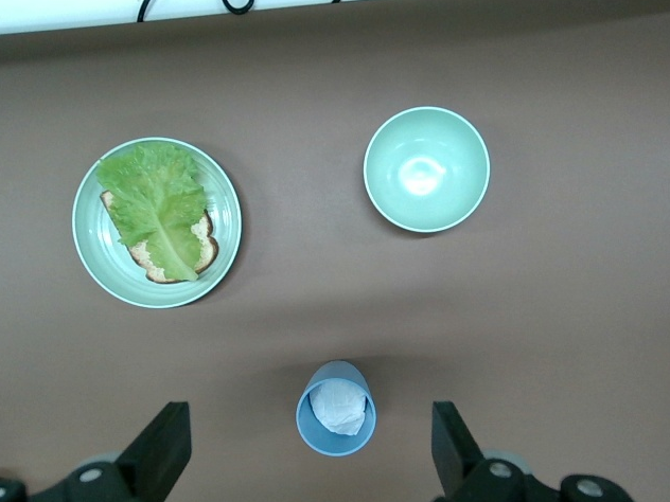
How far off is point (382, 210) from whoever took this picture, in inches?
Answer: 17.7 in
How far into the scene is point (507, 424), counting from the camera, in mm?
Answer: 499 mm
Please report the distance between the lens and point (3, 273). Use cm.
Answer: 51.5 cm
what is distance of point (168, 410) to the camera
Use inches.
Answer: 5.6 in
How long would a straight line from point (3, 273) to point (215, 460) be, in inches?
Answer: 14.0 in
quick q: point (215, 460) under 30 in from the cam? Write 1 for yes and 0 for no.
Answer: 1
